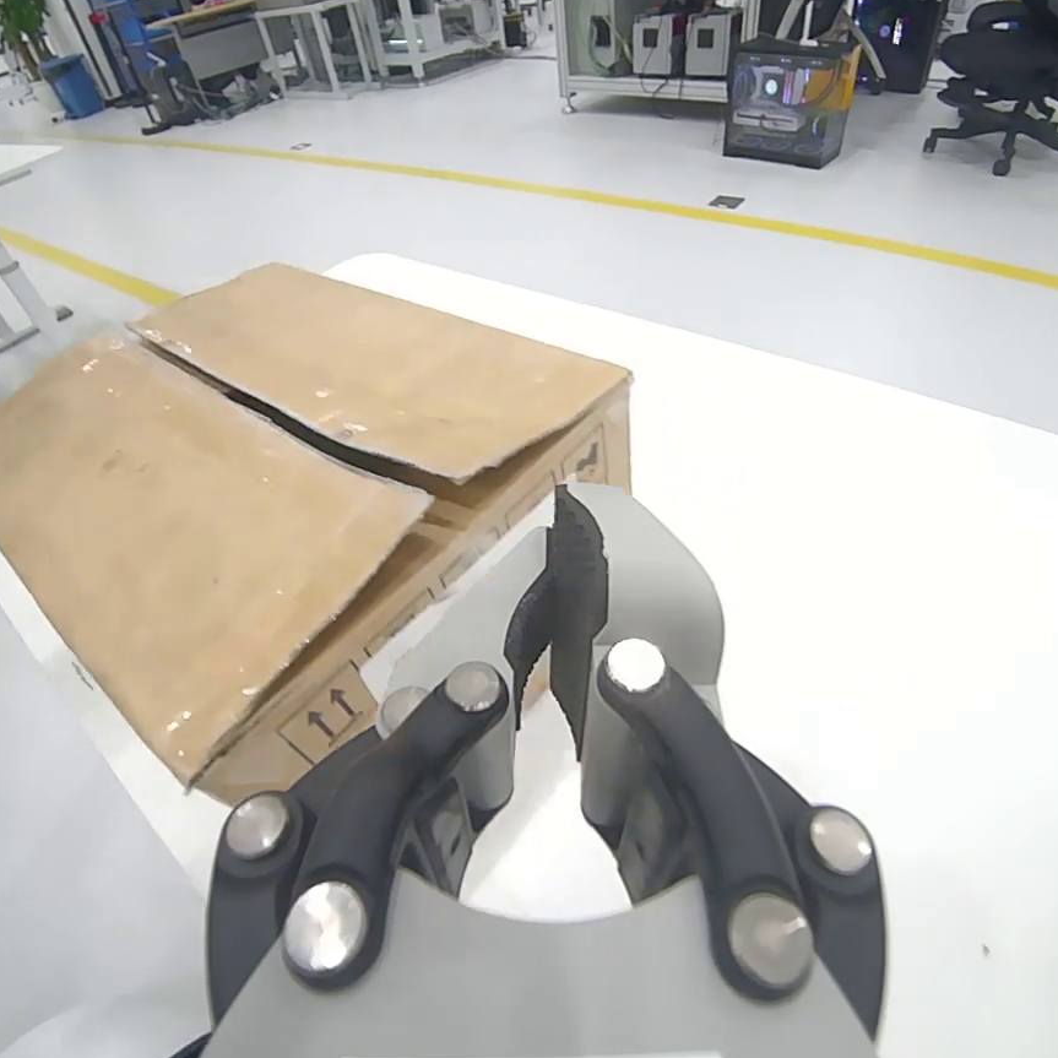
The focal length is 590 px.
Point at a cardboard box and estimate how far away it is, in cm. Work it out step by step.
Location: (237, 493)
Endpoints: (70, 646), (493, 329)
Size in the image = sqrt((493 - 70)^2 + (646 - 329)^2) = 529 px
Real size ≈ 23.2 cm
Distance from the camera = focal length * real size / size in the image = 590 * 23.2 / 529 = 25.9 cm
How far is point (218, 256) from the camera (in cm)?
238.9
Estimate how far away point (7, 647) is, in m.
1.172
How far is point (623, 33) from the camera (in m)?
2.915
